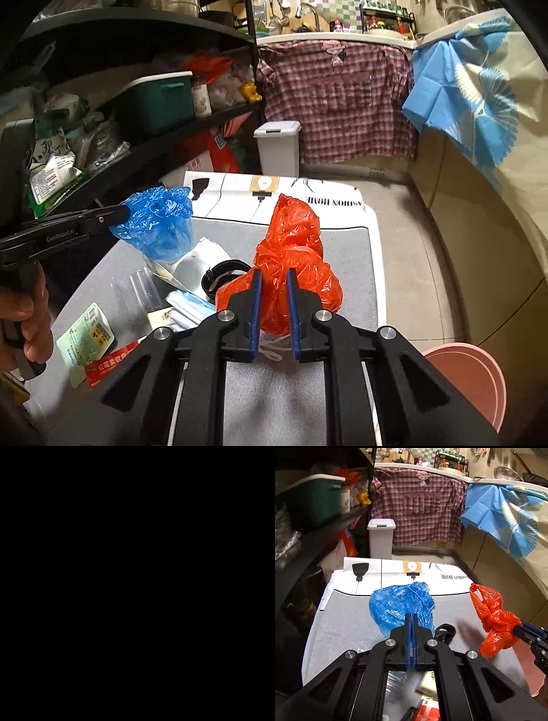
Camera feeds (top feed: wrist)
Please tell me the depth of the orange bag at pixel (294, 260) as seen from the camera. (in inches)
5.4in.

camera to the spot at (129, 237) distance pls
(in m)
0.174m.

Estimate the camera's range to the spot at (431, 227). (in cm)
74.3cm.

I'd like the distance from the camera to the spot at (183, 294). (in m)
0.188m.

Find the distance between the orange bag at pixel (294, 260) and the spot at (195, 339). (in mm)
86mm.

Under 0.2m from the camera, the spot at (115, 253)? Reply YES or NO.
NO.

